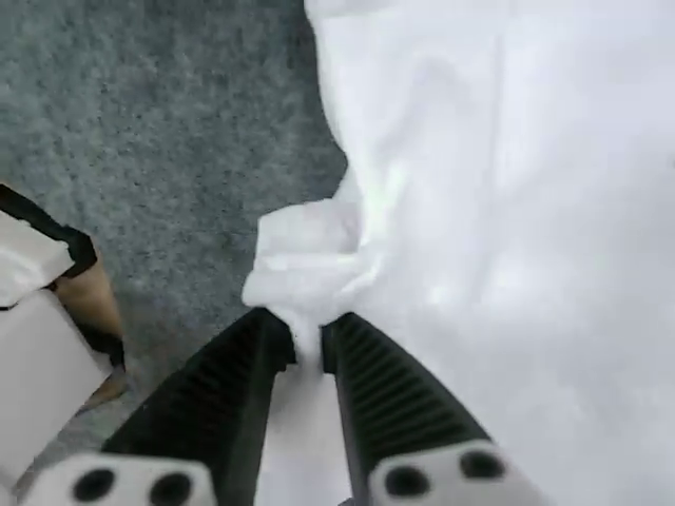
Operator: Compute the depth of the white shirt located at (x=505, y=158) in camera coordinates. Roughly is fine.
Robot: The depth is 0.12 meters.
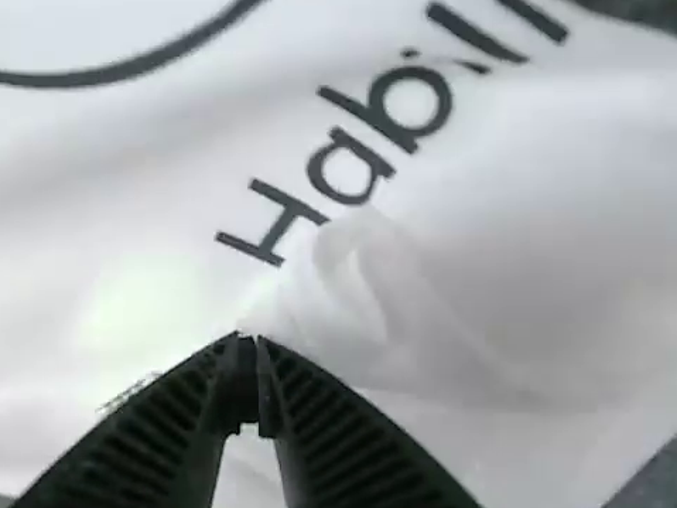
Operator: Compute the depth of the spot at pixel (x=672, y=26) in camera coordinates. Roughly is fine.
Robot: The depth is 0.11 meters.
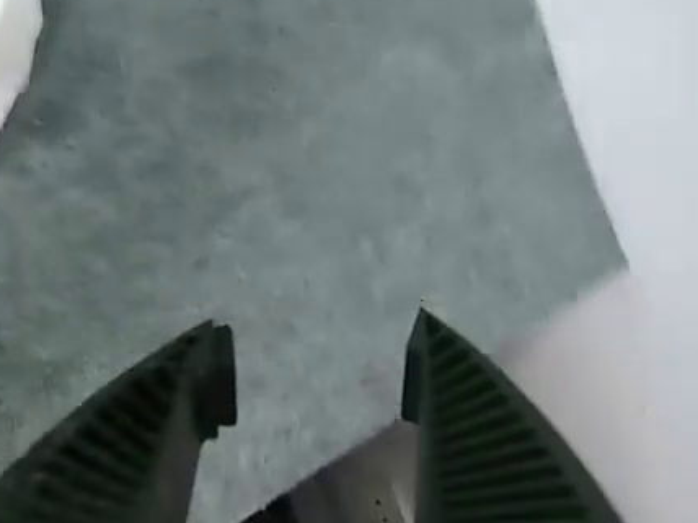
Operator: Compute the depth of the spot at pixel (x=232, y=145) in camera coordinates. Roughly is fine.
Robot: The depth is 0.34 meters.
